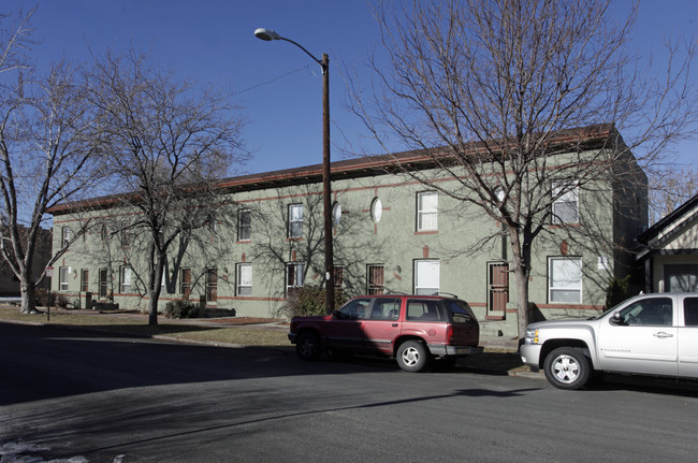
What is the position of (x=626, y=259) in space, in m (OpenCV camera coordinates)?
(9.60, 0.97, 19.70)

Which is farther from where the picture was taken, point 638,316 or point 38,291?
point 38,291

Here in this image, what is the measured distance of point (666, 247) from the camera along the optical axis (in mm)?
17281

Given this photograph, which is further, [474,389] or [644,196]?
[644,196]

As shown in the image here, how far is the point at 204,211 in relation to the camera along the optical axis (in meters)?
22.3

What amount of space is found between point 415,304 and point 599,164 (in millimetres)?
5176

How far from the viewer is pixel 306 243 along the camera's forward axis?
84.6 feet

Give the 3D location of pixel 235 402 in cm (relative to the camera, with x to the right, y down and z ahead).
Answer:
(-167, 251, 839)

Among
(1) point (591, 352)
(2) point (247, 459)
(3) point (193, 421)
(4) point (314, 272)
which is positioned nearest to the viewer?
(2) point (247, 459)

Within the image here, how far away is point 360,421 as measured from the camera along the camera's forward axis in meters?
7.28

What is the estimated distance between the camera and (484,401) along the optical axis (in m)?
9.01

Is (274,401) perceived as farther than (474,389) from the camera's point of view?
No

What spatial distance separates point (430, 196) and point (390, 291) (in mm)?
4179

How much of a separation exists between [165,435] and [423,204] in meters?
17.2

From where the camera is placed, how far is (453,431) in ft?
22.5

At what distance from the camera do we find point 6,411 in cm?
783

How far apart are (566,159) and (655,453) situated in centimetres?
1356

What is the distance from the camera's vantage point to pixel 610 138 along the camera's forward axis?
13.4 metres

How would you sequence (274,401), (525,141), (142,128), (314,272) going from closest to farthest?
(274,401), (525,141), (142,128), (314,272)

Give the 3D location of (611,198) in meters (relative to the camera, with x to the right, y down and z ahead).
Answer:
(8.40, -1.06, 18.22)

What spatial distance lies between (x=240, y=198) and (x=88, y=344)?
42.7ft

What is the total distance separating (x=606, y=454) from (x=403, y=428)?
7.43ft

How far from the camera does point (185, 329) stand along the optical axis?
70.5 feet
